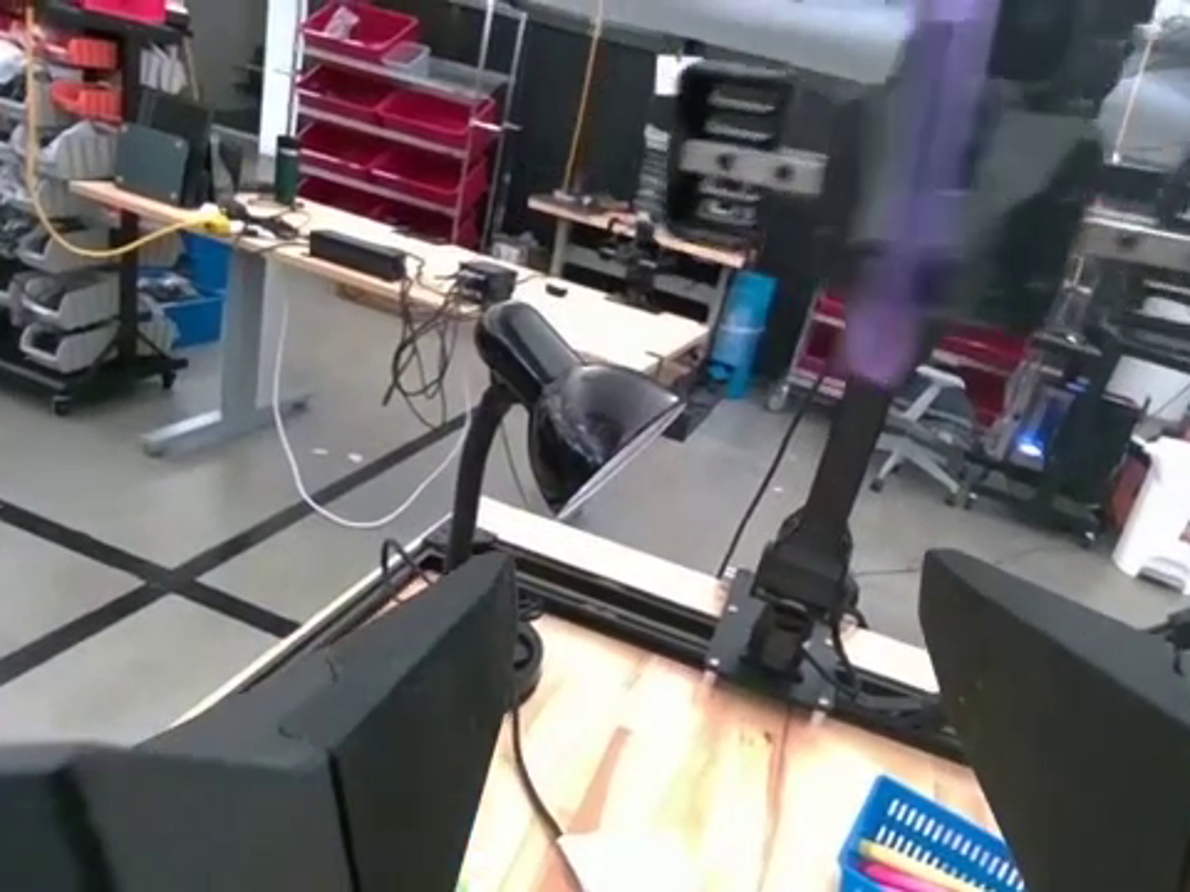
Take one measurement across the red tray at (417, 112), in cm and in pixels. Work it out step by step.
True size ≈ 55.5 cm
Edge pixels: (377, 113), (473, 125)
Apparent size = √((473 - 377)² + (125 - 113)²) = 97 px
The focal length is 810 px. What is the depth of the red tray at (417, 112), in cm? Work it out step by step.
Distance from the camera = focal length · true size / apparent size = 810 · 55.5 / 97 = 463.5 cm
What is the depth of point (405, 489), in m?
2.746
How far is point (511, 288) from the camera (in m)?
2.143
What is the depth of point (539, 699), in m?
0.690
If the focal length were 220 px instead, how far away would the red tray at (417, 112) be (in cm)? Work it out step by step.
Distance from the camera = focal length · true size / apparent size = 220 · 55.5 / 97 = 125.9 cm
